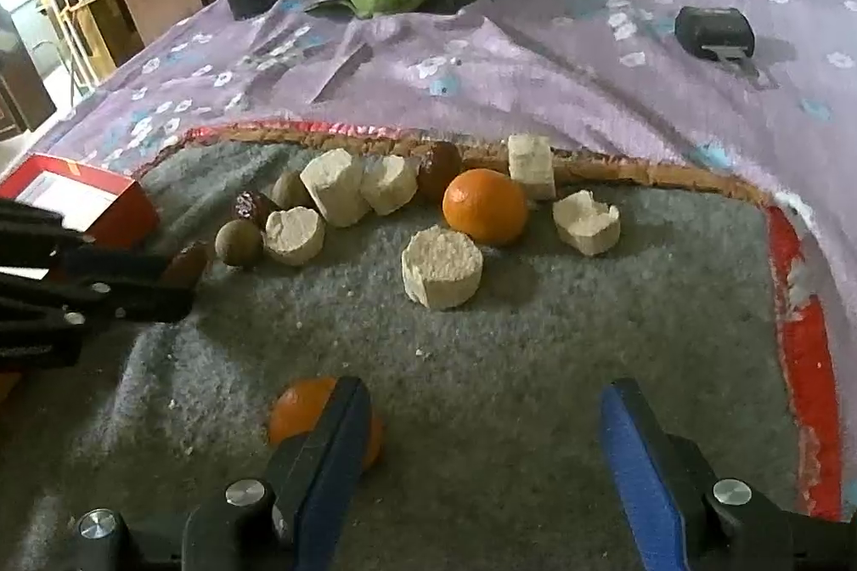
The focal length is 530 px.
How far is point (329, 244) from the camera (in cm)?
23.1
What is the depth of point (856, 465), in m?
0.13
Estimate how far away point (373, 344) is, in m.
0.19
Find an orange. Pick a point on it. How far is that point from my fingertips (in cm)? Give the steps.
Where the fingertips would meet: at (480, 403), depth ≈ 12.9 cm
Orange: at (482, 204), depth ≈ 19.8 cm
Forward = object depth - fingertip depth = 19.8 - 12.9 = 6.9 cm
Right of the fingertips ≈ 0.1 cm
Down from the fingertips ≈ -5.7 cm
Total distance = sqrt(forward^2 + right^2 + down^2) = sqrt(6.9^2 + 0.1^2 + (-5.7)^2) = 9.0 cm
